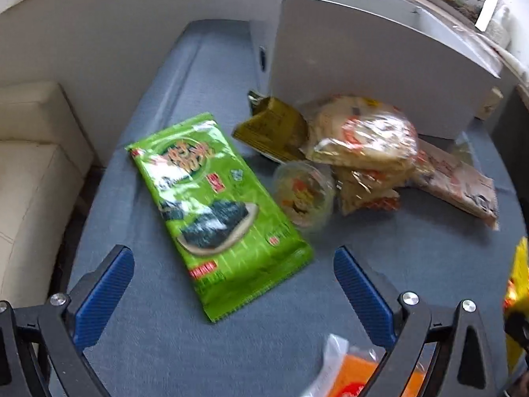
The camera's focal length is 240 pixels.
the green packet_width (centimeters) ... 6.8
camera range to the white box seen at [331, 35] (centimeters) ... 14.5
